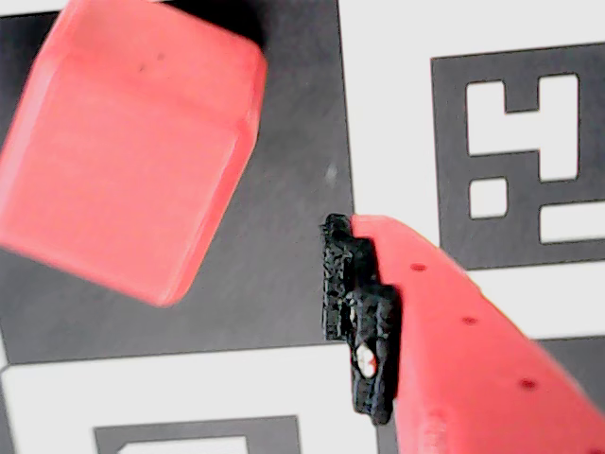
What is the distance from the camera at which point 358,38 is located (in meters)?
0.075

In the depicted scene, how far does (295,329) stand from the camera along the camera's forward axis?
9.0 centimetres

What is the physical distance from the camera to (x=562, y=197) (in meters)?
0.081

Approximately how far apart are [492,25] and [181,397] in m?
0.070

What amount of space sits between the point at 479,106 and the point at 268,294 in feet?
0.126

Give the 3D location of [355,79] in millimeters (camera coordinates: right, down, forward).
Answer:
(4, -18, 77)

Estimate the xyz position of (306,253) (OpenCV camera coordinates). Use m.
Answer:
(-0.002, 0.004, 0.085)

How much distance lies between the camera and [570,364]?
0.091 metres

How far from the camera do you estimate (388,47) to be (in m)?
0.075

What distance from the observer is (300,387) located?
93 millimetres

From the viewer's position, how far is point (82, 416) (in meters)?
0.096

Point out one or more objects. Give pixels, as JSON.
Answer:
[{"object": "red cube", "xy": [124, 152]}]

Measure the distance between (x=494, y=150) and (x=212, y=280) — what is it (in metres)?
0.042

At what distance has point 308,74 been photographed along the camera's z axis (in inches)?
3.01
